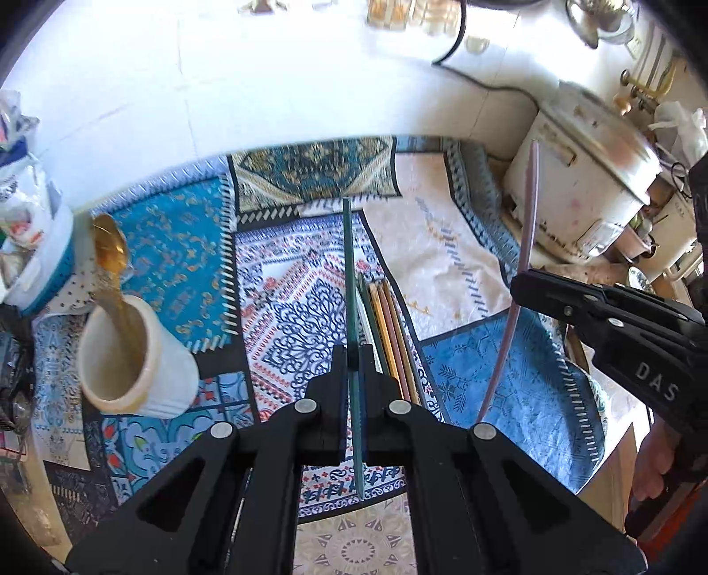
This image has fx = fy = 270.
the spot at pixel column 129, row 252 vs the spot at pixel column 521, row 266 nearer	spot at pixel column 521, row 266
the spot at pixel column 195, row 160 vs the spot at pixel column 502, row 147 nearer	spot at pixel column 195, row 160
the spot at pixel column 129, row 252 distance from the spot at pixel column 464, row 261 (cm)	46
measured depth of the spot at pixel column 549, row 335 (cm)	27
